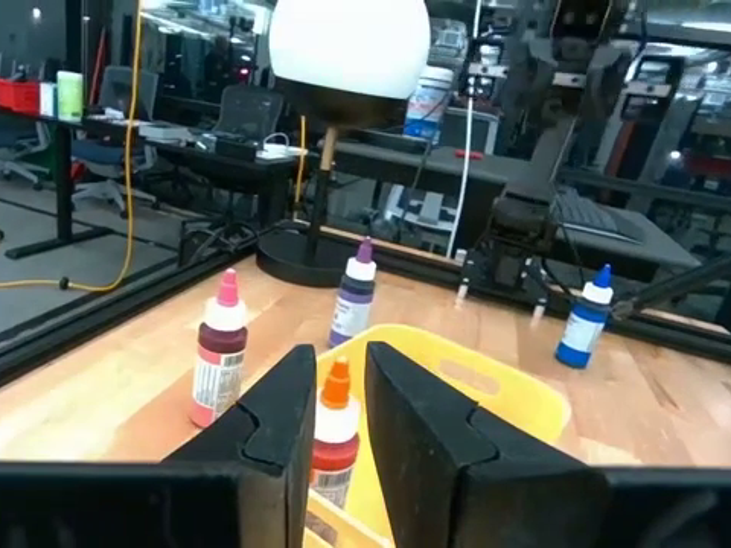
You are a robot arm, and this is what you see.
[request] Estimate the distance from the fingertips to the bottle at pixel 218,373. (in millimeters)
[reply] 252 mm.
